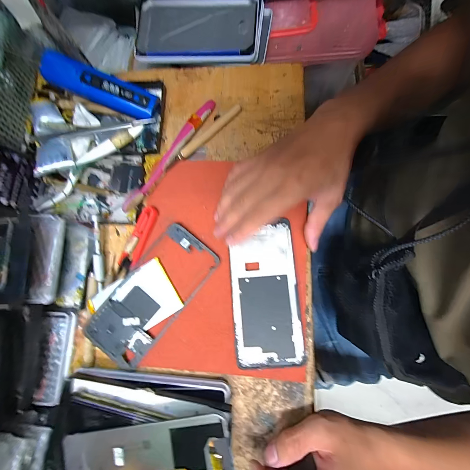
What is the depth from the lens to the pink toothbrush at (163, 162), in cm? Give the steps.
Opposite edges: (212, 100), (125, 212)
Physical span across the line of sight ≈ 18.3 cm
Span in pixels = √((212 − 125)² + (212 − 100)²) = 142 px
Focal length ≈ 240 px
Distance from the camera = focal length × physical span / span in pixels = 240 × 18.3 / 142 = 30.9 cm
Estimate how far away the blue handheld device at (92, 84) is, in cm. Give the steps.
Opposite edges: (40, 62), (157, 111)
Physical span across the line of sight ≈ 15.6 cm
Span in pixels = √((157 − 40)² + (111 − 62)²) = 127 px
Distance from the camera = focal length × physical span / span in pixels = 240 × 15.6 / 127 = 29.5 cm
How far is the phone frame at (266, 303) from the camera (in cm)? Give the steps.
Opposite edges: (263, 227), (275, 368)
Physical span across the line of sight ≈ 16.2 cm
Span in pixels = √((275 − 263)² + (368 − 227)²) = 142 px
Distance from the camera = focal length × physical span / span in pixels = 240 × 16.2 / 142 = 27.4 cm
